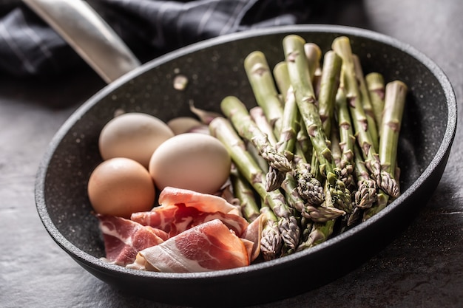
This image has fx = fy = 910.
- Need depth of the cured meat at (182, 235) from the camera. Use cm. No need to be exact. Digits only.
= 56
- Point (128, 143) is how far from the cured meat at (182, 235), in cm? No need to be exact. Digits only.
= 12
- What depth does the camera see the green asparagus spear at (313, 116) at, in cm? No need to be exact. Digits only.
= 60
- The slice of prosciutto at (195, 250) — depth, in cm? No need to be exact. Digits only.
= 56
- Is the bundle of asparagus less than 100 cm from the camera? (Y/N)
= Y
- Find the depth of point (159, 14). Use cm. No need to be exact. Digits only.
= 82
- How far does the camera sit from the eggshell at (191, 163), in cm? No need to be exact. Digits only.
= 61
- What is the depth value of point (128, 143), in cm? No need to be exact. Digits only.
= 66
